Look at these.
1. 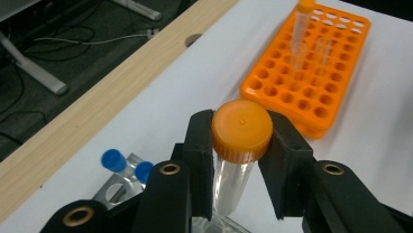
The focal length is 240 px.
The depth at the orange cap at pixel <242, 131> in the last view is 0.09 meters.
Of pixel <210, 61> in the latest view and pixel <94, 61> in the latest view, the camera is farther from pixel <94, 61> in the latest view.
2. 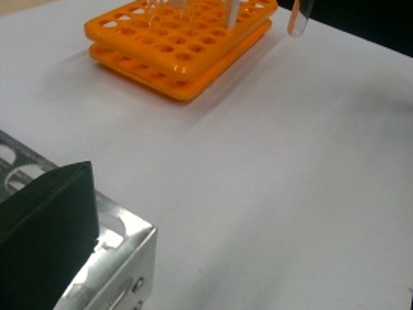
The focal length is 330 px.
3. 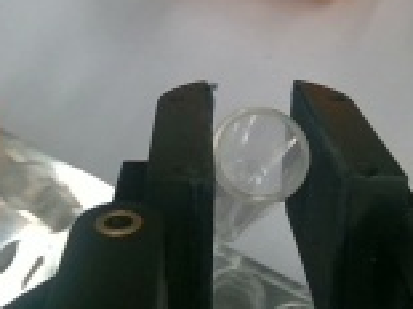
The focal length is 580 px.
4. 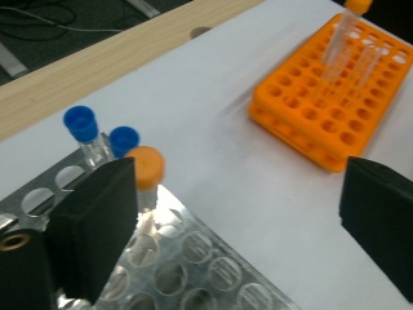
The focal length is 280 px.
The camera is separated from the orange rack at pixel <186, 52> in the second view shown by 0.31 meters.
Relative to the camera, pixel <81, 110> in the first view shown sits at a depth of 0.41 meters.
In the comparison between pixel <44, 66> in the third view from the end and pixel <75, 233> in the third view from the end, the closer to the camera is pixel <75, 233> in the third view from the end.
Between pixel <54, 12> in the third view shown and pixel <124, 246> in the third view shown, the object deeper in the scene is pixel <54, 12> in the third view shown.
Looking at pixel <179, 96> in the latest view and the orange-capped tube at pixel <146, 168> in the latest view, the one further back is pixel <179, 96> in the latest view.
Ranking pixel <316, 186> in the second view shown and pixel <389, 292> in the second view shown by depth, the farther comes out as pixel <316, 186> in the second view shown.
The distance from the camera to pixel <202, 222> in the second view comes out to 0.24 meters.
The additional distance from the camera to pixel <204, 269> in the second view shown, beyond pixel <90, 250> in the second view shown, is 0.13 meters.
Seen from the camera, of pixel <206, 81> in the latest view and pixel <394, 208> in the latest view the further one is pixel <206, 81> in the latest view.
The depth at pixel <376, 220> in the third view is 0.08 meters.
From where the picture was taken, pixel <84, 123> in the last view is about 0.15 meters away.
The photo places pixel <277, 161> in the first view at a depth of 0.08 meters.
